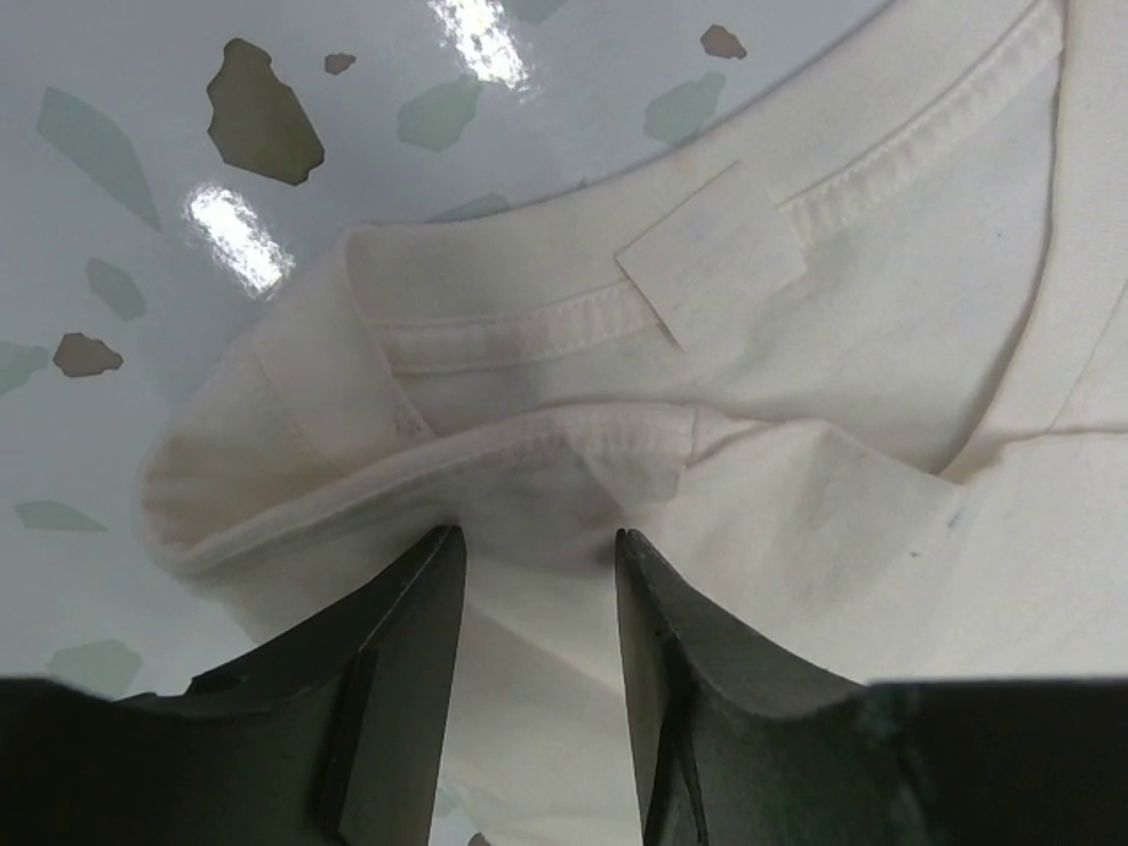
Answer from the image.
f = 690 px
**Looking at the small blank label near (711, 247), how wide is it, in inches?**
1.2 inches or so.

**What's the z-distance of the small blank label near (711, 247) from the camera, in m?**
It's about 0.136 metres away.

